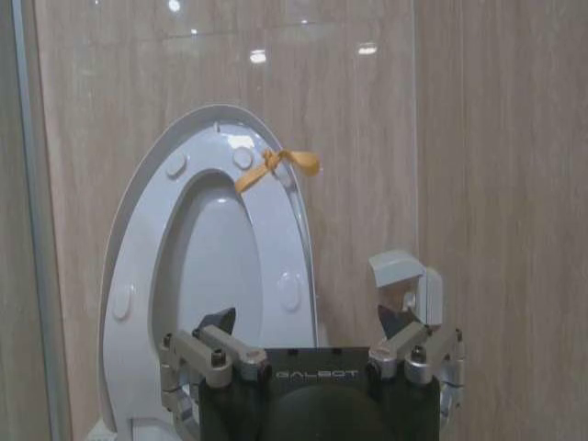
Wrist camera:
What's nearer the camera in this picture, the spot at (179, 312) or the spot at (348, 288)?
A. the spot at (348, 288)
B. the spot at (179, 312)
B.
Which is the more distant of the spot at (35, 174) and the spot at (129, 189)?
A. the spot at (35, 174)
B. the spot at (129, 189)
A.
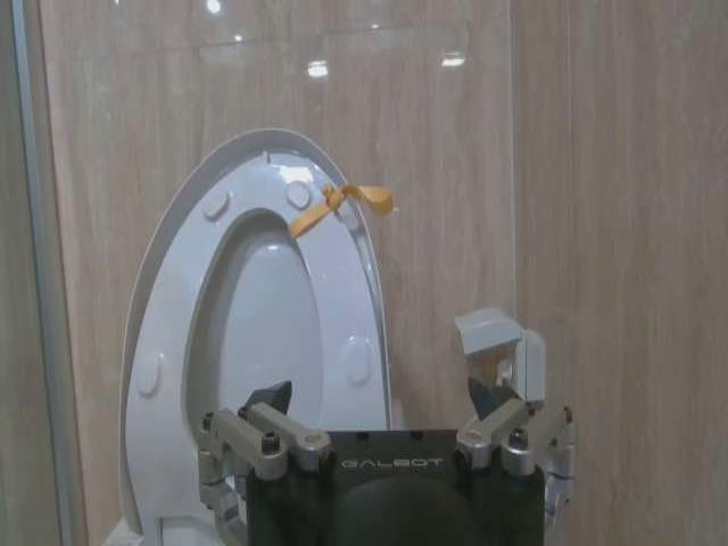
What's nearer the camera in this picture, the spot at (705, 463) or the spot at (606, 122)?
A. the spot at (606, 122)
B. the spot at (705, 463)
B.
Which is the more distant of the spot at (680, 40) and the spot at (609, 94)?
A. the spot at (680, 40)
B. the spot at (609, 94)
B.
